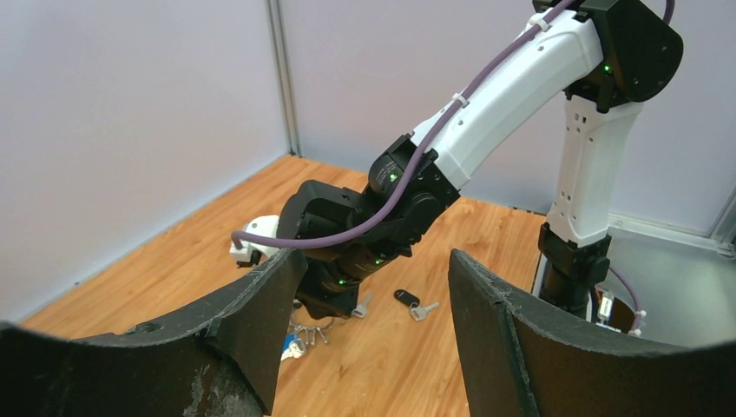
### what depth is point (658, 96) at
About 0.65 m.

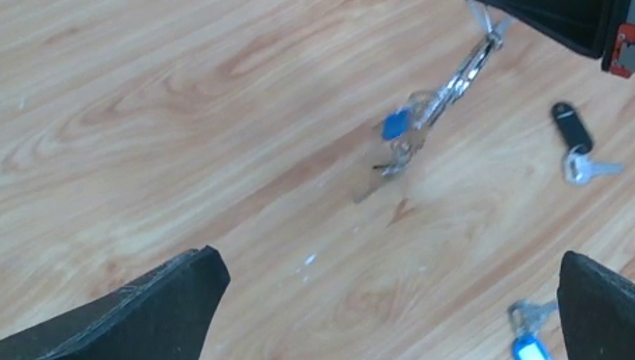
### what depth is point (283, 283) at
About 0.40 m.

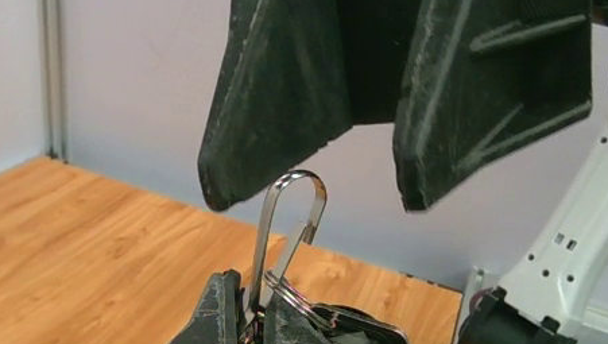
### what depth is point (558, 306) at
About 0.47 m.

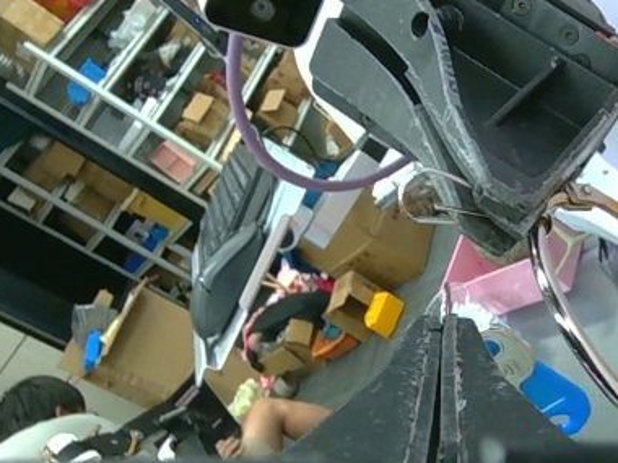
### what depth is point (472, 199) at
About 0.16 m.

